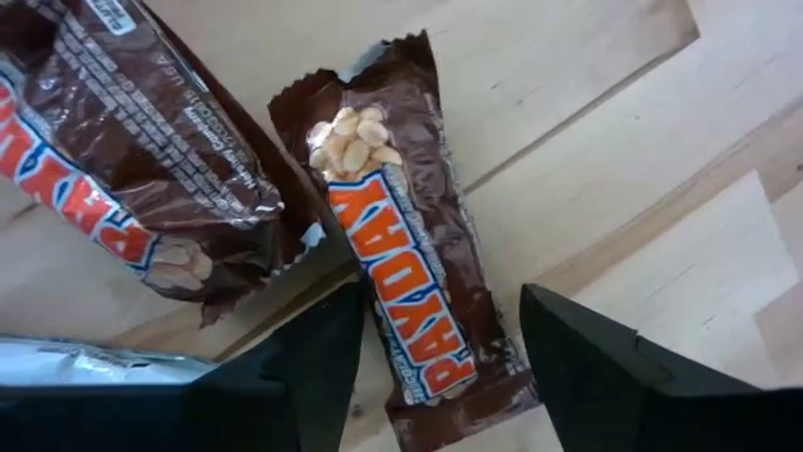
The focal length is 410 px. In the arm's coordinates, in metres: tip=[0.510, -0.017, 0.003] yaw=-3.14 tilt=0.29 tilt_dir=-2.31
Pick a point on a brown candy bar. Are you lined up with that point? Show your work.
Brown candy bar: at (400, 239)
Going straight down, the gripper lands at: (442, 300)
Offset right in the image ≈ -0.014 m
Offset up in the image ≈ 0.020 m
Image right, in the arm's axes = (cos(yaw), sin(yaw)) = (cos(-3.14), sin(-3.14)) = (-1.000, -0.002)
Image up, in the arm's axes = (-sin(yaw), cos(yaw)) = (0.002, -1.000)
Move = offset right × image right + offset up × image up = -0.014 × (-1.000, -0.002) + 0.020 × (0.002, -1.000) = (0.014, -0.020) m
Goal = tip + move = (0.510, -0.017) + (0.014, -0.020) = (0.524, -0.037) m
Length of the move = √(0.014² + (-0.020)²) = 0.024 m
Lined up (within 0.02 m)? 0.024 ≥ 0.02, so no
